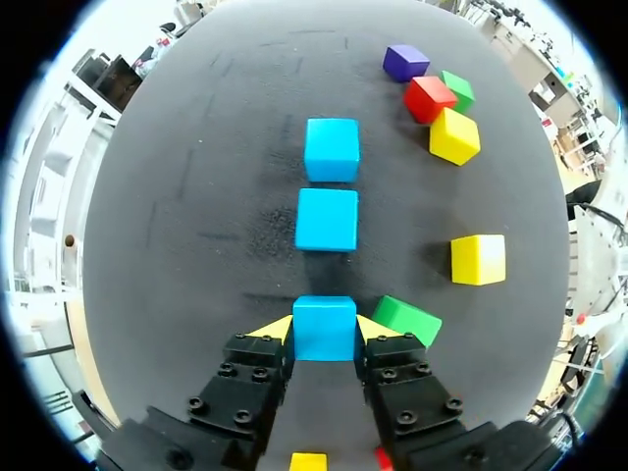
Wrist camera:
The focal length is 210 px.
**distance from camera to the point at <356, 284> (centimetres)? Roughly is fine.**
roughly 13 cm

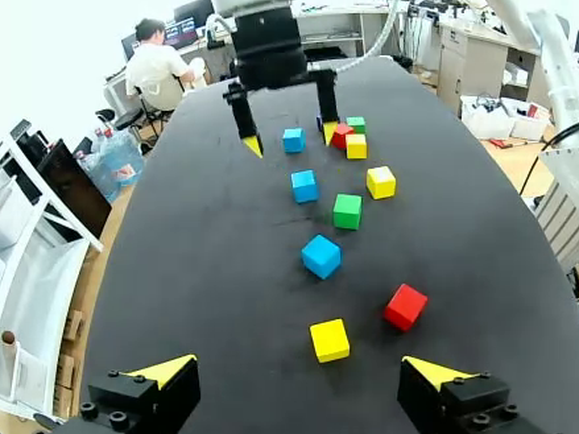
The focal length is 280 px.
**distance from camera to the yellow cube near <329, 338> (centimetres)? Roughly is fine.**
roughly 23 cm

